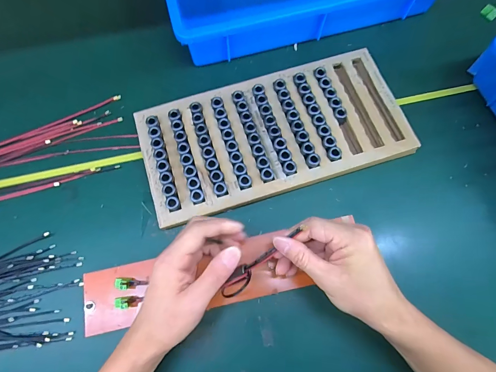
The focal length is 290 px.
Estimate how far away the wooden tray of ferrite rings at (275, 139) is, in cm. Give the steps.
Edge pixels: (145, 173), (394, 97)
Physical span ≈ 37.2 cm
Span in pixels = √((394 - 145)² + (173 - 97)²) = 260 px
Depth = focal length · physical span / span in pixels = 290 · 37.2 / 260 = 41.5 cm
